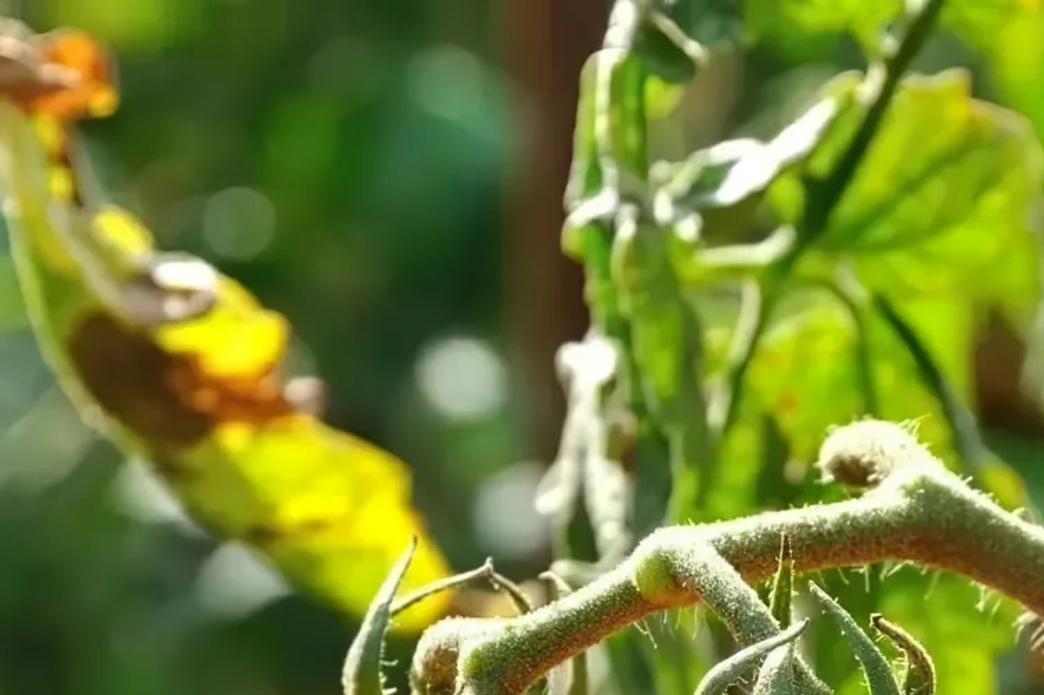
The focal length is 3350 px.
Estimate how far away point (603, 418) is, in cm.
37.7
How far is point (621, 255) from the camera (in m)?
0.359
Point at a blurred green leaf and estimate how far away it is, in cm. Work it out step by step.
Position in the image: (940, 200)
Opposite edges: (861, 280), (1021, 119)
Apparent size = √((1021 - 861)² + (280 - 119)²) = 227 px
Real size ≈ 2.8 cm
Depth = focal length × real size / apparent size = 3350 × 2.8 / 227 = 41.3 cm
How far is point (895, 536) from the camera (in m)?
0.294
